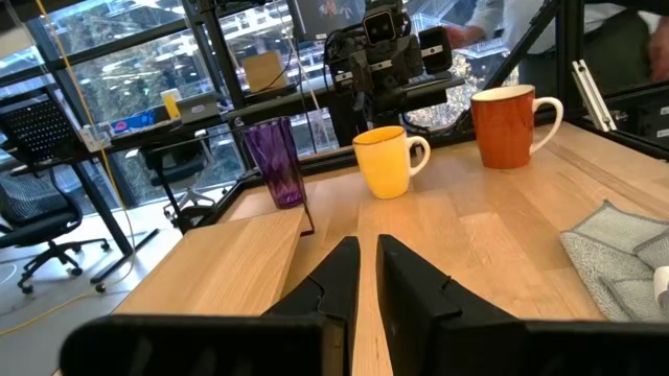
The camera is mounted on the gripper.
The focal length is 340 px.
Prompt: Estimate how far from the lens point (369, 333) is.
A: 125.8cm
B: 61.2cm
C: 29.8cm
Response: C

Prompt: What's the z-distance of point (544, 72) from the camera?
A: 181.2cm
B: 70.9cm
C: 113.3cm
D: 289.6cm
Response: B

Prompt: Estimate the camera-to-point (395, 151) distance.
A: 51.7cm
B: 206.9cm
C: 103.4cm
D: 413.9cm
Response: A

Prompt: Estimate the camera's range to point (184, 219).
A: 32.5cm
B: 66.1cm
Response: B

